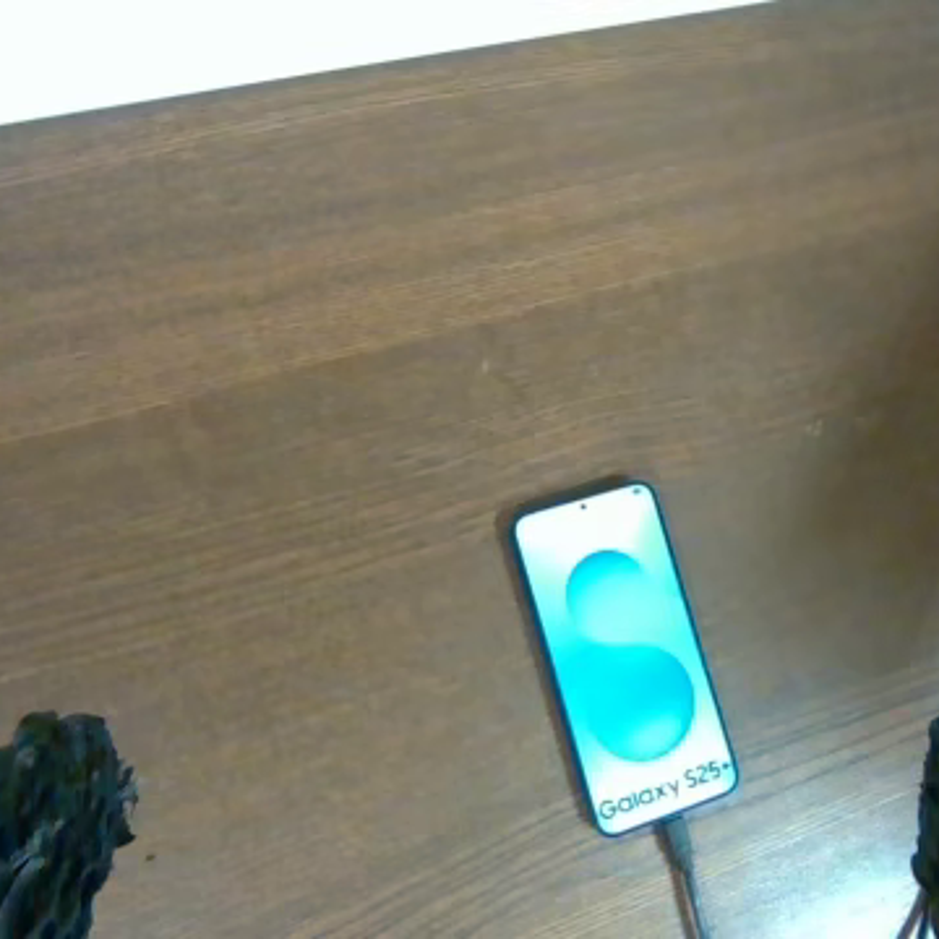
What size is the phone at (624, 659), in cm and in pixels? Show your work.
Physical span: about 15.6 cm
Endpoints: (577, 500), (671, 812)
Span in pixels = sqrt((671 - 577)^2 + (812 - 500)^2) = 326 px
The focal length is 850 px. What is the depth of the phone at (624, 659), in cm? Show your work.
Depth = focal length * physical span / span in pixels = 850 * 15.6 / 326 = 40.7 cm
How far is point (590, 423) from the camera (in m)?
0.436
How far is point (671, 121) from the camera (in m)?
0.475
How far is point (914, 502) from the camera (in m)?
0.470
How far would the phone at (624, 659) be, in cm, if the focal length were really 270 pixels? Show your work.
Depth = focal length * physical span / span in pixels = 270 * 15.6 / 326 = 12.9 cm
